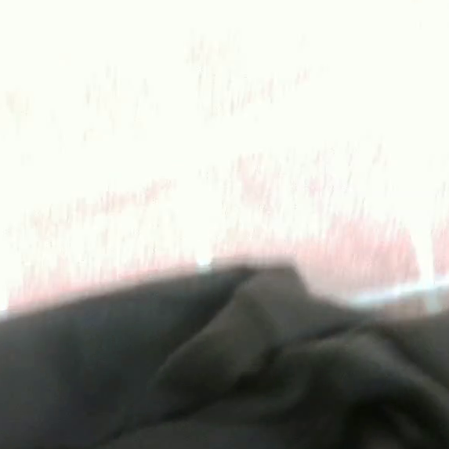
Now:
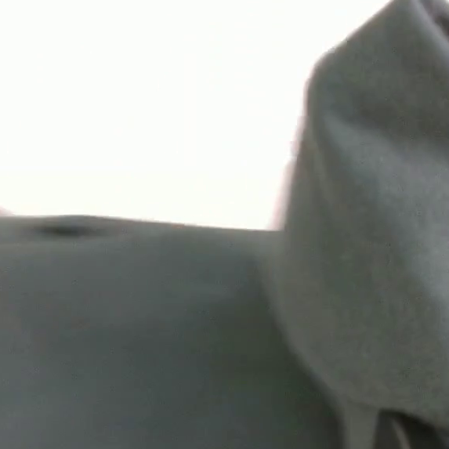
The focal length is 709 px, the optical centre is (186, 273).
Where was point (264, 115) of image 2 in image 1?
[237, 18]
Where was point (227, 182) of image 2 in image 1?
[156, 178]
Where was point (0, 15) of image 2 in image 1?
out of view
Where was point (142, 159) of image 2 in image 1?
out of view
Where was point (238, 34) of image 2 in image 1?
out of view
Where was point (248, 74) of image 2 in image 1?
out of view
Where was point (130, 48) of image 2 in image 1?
out of view
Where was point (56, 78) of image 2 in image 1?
out of view
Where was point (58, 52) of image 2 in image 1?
out of view
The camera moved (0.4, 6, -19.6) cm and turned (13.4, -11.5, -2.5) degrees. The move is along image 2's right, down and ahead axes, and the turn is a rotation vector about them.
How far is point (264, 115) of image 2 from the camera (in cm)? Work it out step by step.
In image 1: (237, 18)
Lens distortion: small
Corrected for the turn = (237, 18) rotated by (-13.4, 11.5, 2.5) degrees = (385, 194)
Shift in x = 385 - 264 = 121 px
Pixels from centre = 385 - 186 = 199 px
Depth = (focal length * move right - pixels from centre * move ahead) / shift = (709 * 0.4 - 199 * (-19.6)) / 121 = (283.6 - (-3900.4)) / 121 = 4184 / 121 = 34.6 cm
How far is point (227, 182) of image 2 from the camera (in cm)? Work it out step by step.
In image 1: (156, 178)
Lens distortion: small
Corrected for the turn = (156, 178) rotated by (-13.4, 11.5, 2.5) degrees = (300, 347)
Shift in y = 347 - 182 = 165 px
Pixels from centre = 347 - 273 = 74 px
Depth = (focal length * move down - pixels from centre * move ahead) / shift = (709 * 6 - 74 * (-19.6)) / 165 = (4254 - (-1450.4)) / 165 = 5704.4 / 165 = 34.6 cm
